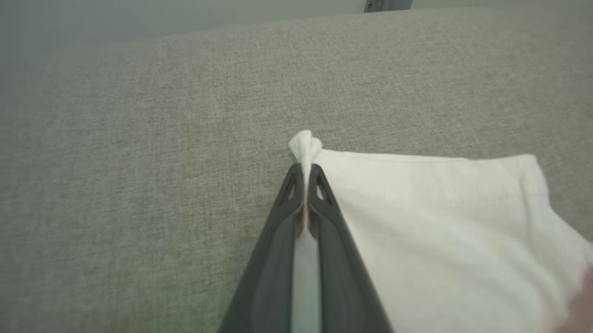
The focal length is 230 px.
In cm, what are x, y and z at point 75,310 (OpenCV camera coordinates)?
(-8.5, 5.8, 8.1)

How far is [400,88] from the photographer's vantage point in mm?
136

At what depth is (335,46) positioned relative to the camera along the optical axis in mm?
156

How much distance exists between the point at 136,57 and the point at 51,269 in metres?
0.130

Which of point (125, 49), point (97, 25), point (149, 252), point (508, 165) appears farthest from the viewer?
point (97, 25)

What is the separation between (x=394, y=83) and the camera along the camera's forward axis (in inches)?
5.44

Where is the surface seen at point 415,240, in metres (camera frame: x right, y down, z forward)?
(0.051, 0.034, 0.095)

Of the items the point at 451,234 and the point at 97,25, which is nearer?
the point at 451,234

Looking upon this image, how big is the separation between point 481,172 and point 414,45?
0.333 feet

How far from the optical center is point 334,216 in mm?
74

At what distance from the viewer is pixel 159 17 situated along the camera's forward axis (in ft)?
1.286

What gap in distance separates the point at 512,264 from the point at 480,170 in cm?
4.4

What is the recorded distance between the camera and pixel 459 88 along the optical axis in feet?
0.453

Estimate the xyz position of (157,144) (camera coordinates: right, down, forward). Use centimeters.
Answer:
(-7.0, -0.7, 11.3)

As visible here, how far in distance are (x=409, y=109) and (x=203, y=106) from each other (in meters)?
0.116

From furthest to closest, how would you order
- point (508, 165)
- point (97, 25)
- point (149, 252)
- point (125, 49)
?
point (97, 25) > point (125, 49) > point (508, 165) > point (149, 252)

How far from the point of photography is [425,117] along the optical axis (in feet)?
0.412

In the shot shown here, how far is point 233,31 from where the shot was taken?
0.164 m

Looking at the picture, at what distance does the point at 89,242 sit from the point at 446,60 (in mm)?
225

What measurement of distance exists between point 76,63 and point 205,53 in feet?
0.288

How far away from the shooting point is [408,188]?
0.106 meters

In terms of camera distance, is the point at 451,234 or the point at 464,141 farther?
the point at 464,141

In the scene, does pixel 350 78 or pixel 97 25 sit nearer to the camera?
pixel 350 78
